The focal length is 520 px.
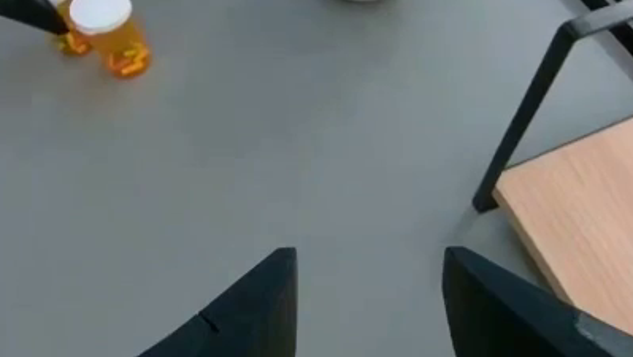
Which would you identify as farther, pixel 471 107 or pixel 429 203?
pixel 471 107

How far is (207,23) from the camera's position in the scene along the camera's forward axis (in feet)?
1.562

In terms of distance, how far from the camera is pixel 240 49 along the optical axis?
0.459 m

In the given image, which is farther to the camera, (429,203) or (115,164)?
(115,164)

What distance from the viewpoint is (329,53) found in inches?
17.82

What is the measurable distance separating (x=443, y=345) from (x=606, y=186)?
151 mm

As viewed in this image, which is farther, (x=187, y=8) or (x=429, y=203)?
(x=187, y=8)

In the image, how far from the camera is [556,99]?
0.420m

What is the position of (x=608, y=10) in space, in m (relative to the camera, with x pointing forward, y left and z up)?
(0.228, -0.132, 0.076)

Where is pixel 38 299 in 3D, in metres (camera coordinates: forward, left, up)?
(0.362, 0.193, -0.084)

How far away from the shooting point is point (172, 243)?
1.233ft

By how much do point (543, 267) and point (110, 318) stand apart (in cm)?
28.7

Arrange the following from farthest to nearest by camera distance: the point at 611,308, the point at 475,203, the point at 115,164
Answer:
the point at 115,164, the point at 475,203, the point at 611,308

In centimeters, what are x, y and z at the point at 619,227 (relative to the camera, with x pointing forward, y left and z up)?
(31.9, -19.3, -3.1)

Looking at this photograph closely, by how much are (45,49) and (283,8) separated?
0.716 ft

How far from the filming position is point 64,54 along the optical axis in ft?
1.532

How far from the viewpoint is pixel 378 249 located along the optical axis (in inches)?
14.40

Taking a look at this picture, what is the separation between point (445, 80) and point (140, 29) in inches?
10.95

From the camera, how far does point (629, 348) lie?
6.2 centimetres

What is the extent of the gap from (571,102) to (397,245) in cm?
19.6

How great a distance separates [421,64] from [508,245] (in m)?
0.173

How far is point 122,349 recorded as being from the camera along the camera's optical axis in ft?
1.121

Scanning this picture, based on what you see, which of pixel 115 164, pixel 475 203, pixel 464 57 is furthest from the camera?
pixel 464 57
